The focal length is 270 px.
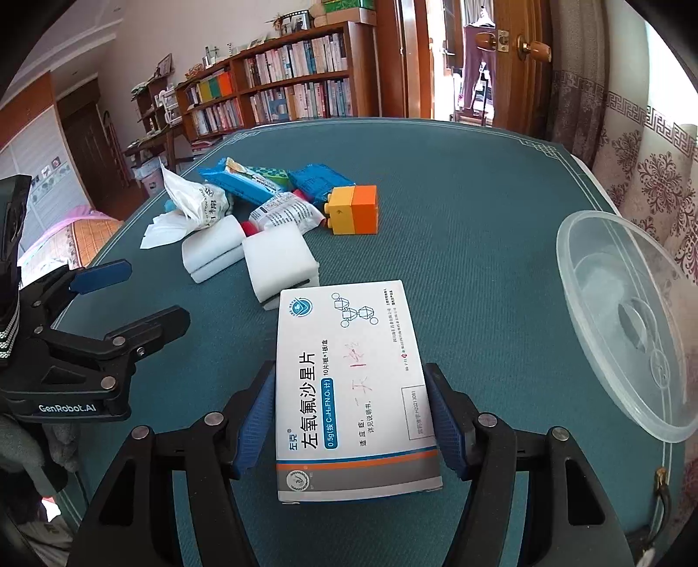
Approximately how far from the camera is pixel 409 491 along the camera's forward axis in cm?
7.6

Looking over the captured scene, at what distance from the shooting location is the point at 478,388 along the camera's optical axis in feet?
0.435

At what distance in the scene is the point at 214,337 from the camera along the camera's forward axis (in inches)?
6.94

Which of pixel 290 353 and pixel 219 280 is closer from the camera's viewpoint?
pixel 290 353

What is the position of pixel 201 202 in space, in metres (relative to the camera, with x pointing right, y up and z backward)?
(-0.123, 0.077, -0.189)

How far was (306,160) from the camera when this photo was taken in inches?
13.86

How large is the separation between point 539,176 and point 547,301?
0.237m

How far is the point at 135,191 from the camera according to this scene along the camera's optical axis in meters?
2.417

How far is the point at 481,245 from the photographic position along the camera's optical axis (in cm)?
20.3

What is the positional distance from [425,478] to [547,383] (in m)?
0.104

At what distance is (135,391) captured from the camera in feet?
0.492

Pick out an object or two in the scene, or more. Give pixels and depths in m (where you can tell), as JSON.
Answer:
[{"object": "white medicine box", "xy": [349, 379], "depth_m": 0.105}, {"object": "clear plastic bowl", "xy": [628, 315]}]

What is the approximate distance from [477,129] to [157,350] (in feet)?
1.831

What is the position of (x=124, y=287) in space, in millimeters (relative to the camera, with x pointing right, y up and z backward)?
(-262, 9, -231)

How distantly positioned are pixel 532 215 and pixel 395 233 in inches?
6.12

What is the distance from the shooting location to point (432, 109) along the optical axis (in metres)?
1.942

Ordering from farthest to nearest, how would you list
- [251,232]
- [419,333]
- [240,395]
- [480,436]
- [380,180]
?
[380,180] > [251,232] > [419,333] > [240,395] > [480,436]

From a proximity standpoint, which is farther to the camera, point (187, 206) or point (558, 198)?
point (558, 198)
